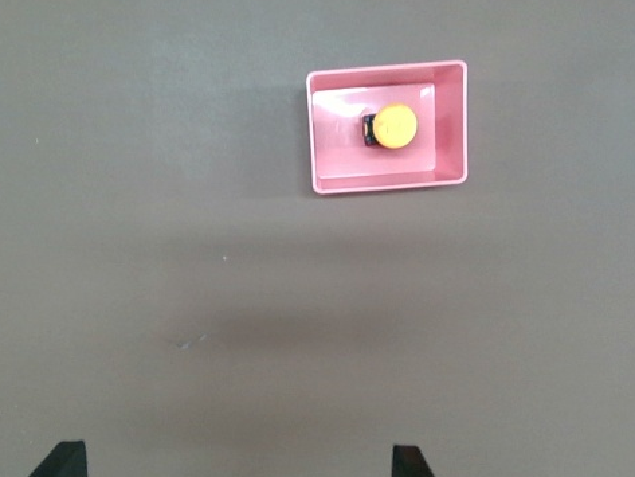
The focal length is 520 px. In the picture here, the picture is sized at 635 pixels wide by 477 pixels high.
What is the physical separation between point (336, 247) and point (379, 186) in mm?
95

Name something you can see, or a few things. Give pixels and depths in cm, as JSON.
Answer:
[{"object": "pink box", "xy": [453, 120], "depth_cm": 51.6}, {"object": "yellow button", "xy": [394, 125], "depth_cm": 47.5}]

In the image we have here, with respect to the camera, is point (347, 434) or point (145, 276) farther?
point (347, 434)

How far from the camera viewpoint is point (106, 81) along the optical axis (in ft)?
1.711

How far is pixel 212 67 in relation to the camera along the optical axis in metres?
0.530

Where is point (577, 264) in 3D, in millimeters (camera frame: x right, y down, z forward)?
(288, 29, 597)

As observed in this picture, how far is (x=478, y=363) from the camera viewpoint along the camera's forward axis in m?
0.605

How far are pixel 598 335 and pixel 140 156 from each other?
0.549m

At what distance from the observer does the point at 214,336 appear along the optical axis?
1.879ft

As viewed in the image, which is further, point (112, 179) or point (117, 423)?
point (117, 423)

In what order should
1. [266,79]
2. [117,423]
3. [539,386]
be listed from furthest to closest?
1. [539,386]
2. [117,423]
3. [266,79]

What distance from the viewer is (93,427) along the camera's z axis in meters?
0.577

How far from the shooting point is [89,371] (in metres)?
0.566

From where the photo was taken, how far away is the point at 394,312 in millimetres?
587

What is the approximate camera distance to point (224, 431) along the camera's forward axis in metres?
0.592

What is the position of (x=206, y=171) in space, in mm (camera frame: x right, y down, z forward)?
(-118, -70, 545)

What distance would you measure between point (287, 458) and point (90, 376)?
25.0cm

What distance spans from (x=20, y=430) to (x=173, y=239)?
296 millimetres
